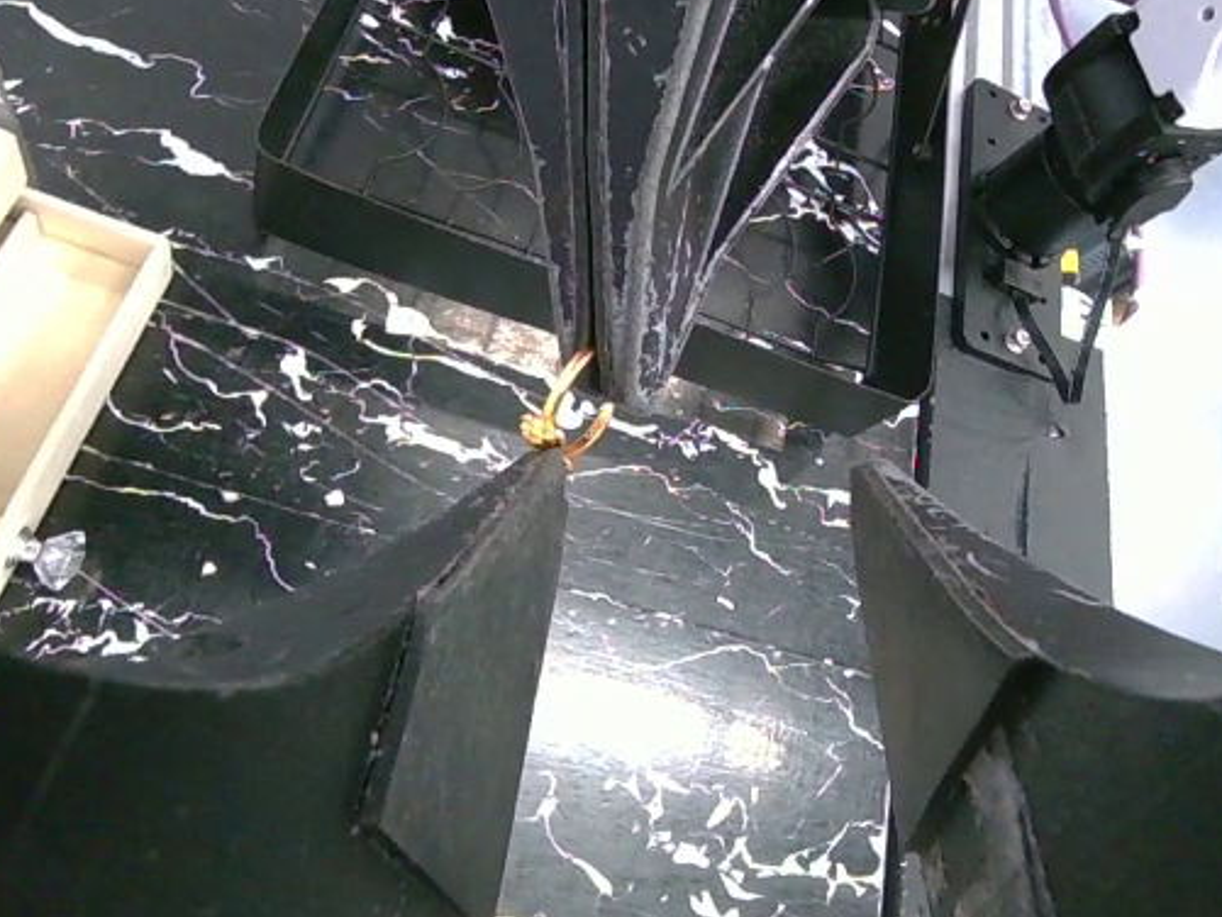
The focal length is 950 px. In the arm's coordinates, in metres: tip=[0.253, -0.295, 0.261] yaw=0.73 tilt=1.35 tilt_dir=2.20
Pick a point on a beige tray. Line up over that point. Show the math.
Beige tray: at (35, 345)
Where the gripper would land: (443, 686)
Offset right in the picture ≈ -0.159 m
Offset up in the picture ≈ 0.103 m
Picture right, in the arm's axes = (cos(yaw), sin(yaw)) = (cos(0.73), sin(0.73)) = (0.745, 0.667)
Picture up, in the arm's axes = (-sin(yaw), cos(yaw)) = (-0.667, 0.745)
Move = offset right × picture right + offset up × picture up = -0.159 × (0.745, 0.667) + 0.103 × (-0.667, 0.745) = (-0.187, -0.029) m
Goal = tip + move = (0.253, -0.295) + (-0.187, -0.029) = (0.066, -0.324) m
Length of the move = √((-0.187)² + (-0.029)²) = 0.189 m
Lined up before moving (within 0.02 m)? 0.189 ≥ 0.02, so no
